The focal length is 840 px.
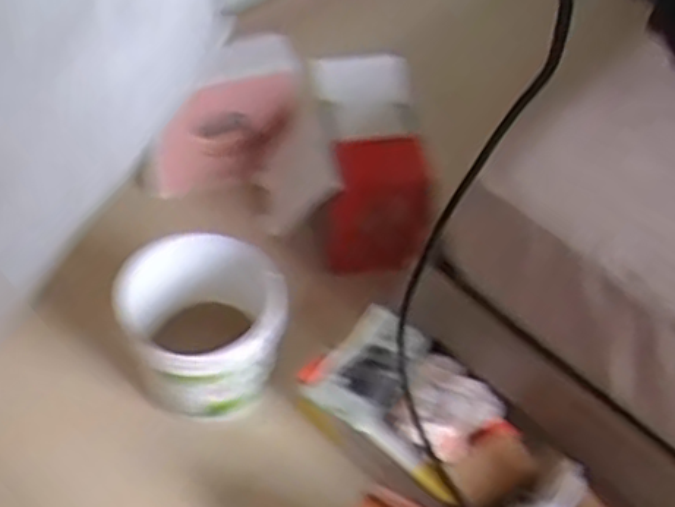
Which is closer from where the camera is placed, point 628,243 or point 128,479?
point 628,243

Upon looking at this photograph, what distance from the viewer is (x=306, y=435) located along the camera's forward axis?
4.960ft

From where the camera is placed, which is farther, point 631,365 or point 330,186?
point 330,186

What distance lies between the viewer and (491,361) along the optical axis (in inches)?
54.28

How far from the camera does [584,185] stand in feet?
4.210

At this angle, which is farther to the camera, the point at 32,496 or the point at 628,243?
the point at 32,496

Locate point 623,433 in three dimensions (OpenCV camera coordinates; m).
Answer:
(0.404, 0.254, 1.199)

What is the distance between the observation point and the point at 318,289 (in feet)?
5.526

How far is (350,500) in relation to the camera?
1484 millimetres

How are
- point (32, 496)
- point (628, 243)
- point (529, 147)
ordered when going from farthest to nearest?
1. point (32, 496)
2. point (529, 147)
3. point (628, 243)

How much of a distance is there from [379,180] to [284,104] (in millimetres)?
252

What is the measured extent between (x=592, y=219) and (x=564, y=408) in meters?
0.378

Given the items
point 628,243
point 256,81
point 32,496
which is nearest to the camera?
point 628,243

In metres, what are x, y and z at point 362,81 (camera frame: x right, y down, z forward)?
(0.044, -0.309, 1.505)

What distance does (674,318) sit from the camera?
1.023 meters

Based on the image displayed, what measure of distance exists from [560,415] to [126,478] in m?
0.738

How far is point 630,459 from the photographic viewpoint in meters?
1.208

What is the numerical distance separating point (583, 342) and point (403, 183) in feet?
1.489

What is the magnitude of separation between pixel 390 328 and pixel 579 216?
19.81 inches

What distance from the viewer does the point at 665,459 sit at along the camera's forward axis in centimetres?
115.5

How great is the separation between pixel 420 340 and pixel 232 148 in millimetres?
556

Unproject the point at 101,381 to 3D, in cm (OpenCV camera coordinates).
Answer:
(-42.3, 23.0, 149.0)

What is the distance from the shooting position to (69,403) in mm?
1468
